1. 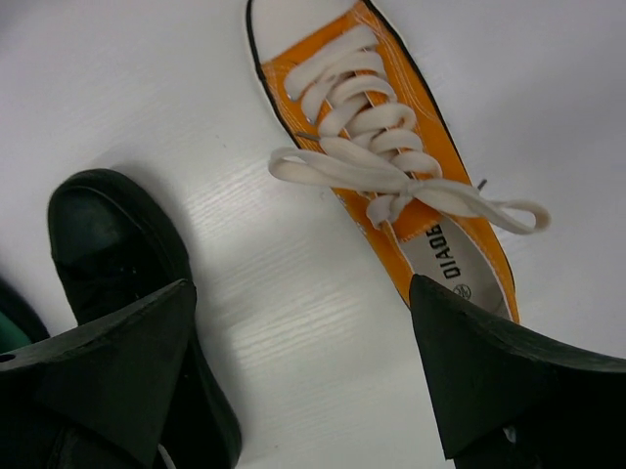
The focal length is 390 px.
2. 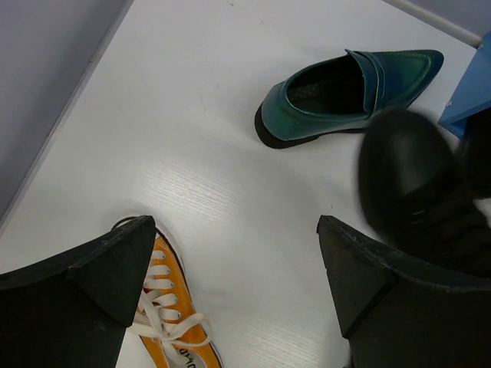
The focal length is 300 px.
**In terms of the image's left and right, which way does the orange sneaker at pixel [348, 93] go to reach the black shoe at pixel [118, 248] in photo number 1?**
left

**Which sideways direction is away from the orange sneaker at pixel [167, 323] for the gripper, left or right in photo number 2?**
right

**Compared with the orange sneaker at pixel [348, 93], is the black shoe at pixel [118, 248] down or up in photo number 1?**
down

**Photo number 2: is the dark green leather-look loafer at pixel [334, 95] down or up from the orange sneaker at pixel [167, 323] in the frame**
up

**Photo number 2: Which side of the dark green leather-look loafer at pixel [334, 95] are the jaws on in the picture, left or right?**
left

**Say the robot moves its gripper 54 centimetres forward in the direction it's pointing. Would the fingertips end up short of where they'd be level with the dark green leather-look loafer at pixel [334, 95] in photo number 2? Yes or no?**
No.

